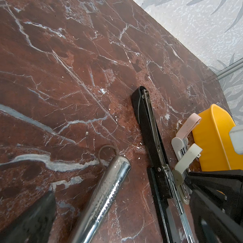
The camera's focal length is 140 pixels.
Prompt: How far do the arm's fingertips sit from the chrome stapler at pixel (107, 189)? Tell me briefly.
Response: My estimate: 6.2 cm.

